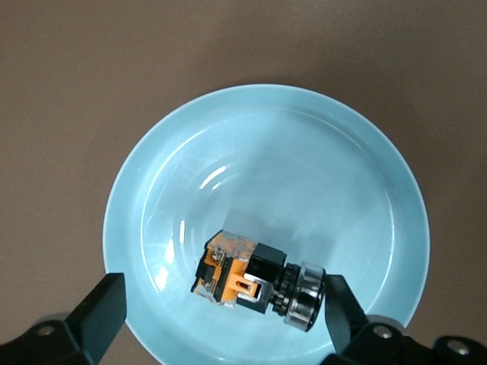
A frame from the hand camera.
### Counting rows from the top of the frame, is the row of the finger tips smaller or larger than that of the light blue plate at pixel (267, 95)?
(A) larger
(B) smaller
A

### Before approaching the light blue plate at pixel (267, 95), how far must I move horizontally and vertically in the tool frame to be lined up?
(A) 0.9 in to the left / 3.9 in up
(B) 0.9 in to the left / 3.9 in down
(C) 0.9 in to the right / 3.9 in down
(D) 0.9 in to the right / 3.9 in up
D

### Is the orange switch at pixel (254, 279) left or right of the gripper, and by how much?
0.6 in to the right

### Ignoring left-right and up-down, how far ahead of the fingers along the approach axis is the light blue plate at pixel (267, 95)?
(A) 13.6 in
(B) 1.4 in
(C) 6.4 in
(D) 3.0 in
B

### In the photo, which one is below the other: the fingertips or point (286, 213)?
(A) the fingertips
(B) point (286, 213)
A

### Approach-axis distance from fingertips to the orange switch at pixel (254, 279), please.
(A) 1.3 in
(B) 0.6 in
B

